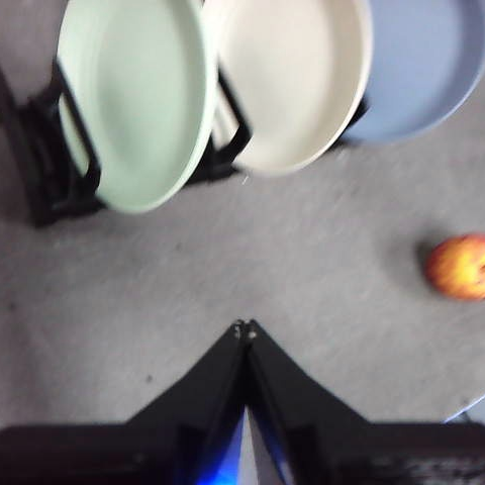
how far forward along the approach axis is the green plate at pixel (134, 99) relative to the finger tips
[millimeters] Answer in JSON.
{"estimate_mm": 290}
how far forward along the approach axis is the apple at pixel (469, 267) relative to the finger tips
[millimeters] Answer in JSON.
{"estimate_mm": 313}
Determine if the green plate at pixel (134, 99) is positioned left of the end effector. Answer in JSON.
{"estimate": true}
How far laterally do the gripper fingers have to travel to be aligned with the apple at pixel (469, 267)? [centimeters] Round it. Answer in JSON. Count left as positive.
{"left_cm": -22}
